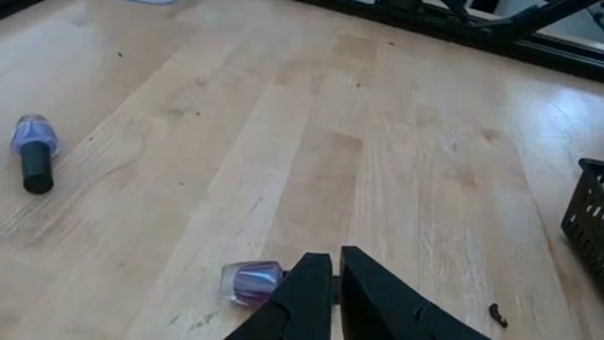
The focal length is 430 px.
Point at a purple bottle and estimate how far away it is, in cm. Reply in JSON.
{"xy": [257, 283], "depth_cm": 21.8}
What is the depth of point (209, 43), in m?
0.440
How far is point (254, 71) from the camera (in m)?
0.411
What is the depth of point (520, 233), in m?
0.306
